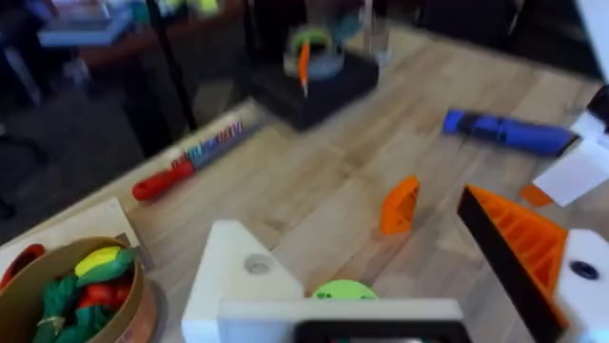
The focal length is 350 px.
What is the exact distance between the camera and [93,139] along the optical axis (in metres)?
2.19

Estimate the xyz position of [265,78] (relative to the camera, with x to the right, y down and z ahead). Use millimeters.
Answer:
(-73, -197, 707)

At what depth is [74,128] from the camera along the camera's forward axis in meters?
2.29

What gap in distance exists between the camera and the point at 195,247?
492 millimetres

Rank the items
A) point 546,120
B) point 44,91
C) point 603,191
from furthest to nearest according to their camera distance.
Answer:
point 44,91 > point 546,120 > point 603,191

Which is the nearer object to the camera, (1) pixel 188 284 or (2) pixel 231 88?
(1) pixel 188 284

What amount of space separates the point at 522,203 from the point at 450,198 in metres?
0.10

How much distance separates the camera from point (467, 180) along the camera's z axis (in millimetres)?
549

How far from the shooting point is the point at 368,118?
0.69 m

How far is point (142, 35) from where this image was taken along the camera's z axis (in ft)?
4.50

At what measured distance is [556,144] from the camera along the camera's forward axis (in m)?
0.55

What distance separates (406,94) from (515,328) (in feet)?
1.62

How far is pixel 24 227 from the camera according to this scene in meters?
1.73

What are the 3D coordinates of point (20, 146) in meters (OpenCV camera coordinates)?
(-1.783, -0.183, 2.194)

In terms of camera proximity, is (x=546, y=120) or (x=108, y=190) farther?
(x=546, y=120)

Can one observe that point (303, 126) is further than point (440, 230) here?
Yes

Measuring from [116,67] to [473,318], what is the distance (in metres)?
1.44

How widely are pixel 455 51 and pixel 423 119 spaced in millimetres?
315

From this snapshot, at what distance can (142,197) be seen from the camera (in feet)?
1.79

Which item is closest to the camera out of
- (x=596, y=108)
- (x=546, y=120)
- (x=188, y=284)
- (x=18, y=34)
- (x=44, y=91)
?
(x=596, y=108)

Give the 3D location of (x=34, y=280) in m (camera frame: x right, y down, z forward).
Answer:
(-0.290, 0.114, 0.376)

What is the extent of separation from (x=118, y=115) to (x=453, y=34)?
2105 millimetres

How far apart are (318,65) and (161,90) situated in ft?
7.39
